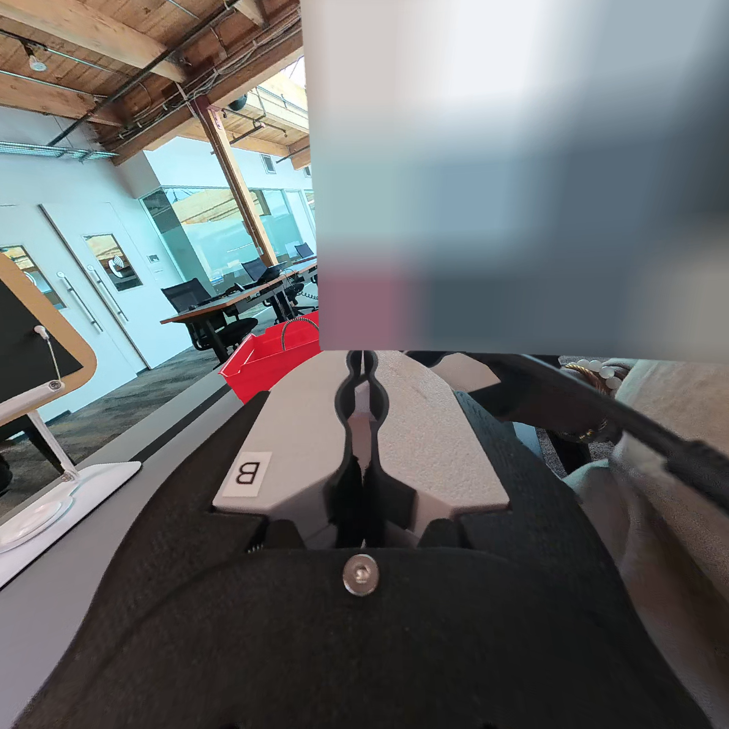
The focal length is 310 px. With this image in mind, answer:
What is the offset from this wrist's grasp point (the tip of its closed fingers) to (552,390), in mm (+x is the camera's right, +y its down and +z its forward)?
(143, 29, 88)

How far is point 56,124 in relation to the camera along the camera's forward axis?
4.003 m

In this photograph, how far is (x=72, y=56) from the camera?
128.77 inches

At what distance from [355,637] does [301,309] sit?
4.791 meters

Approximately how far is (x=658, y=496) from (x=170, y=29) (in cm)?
544.0

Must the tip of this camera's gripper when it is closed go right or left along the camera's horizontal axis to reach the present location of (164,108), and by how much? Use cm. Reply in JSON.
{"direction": "left", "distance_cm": 266.1}

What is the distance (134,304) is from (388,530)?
5.737 m

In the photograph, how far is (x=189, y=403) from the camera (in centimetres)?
68.3

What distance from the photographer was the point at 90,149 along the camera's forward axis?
4.041m

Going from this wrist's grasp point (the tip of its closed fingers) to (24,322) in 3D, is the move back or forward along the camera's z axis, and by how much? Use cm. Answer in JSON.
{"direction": "forward", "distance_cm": 28.1}

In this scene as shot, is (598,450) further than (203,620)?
Yes

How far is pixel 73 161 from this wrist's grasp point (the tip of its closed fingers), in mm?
6319

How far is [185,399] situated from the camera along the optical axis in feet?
2.353

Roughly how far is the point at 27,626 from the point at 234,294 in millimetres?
2815

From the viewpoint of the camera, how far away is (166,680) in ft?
0.129

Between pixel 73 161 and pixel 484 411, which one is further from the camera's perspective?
pixel 73 161

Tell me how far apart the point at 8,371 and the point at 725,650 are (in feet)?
2.204

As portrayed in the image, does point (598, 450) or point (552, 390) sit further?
point (598, 450)

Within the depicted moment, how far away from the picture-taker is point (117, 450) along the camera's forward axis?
564 mm

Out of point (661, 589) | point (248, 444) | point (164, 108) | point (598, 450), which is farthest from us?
point (164, 108)

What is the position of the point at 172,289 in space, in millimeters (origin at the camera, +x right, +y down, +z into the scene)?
(-1830, -715, 2917)

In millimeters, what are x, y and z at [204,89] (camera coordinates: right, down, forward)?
(-1994, -3436, 3820)

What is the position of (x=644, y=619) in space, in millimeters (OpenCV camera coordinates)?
(133, 121, 145)

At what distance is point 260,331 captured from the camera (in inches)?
193.80

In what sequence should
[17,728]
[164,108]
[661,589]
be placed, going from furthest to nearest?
[164,108] > [661,589] > [17,728]

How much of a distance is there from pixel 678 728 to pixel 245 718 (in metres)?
0.054

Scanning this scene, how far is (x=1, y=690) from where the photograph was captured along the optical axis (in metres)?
0.227
